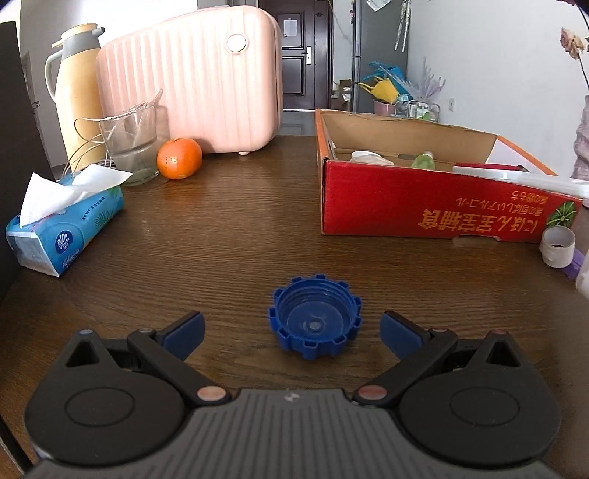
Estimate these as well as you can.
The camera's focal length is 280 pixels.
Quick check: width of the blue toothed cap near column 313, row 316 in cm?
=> 5 cm
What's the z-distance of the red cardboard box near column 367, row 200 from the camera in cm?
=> 22 cm
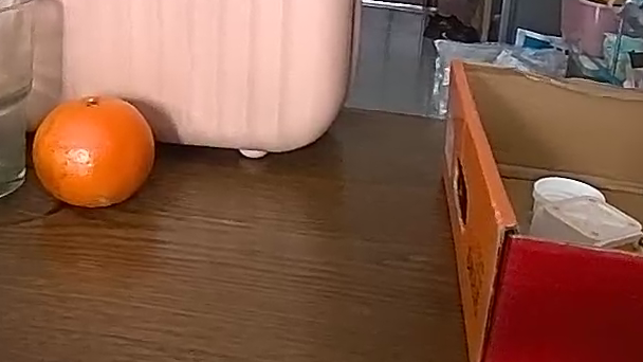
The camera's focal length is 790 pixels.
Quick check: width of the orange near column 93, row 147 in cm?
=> 6 cm
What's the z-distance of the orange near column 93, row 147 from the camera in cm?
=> 39 cm
